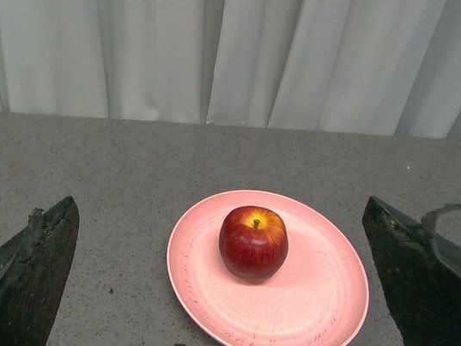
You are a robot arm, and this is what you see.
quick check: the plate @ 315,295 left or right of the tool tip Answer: Right.
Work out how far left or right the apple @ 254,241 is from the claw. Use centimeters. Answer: Right 6.2 centimeters.
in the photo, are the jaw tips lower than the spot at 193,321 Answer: No.
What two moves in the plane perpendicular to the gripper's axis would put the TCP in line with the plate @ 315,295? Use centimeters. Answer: Right 13.6 centimeters, then down 27.0 centimeters.
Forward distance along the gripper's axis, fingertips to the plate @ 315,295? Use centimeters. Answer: About 16.7 centimeters.
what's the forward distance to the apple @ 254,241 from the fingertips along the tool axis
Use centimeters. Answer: About 17.8 centimeters.
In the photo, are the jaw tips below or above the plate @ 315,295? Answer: Above.
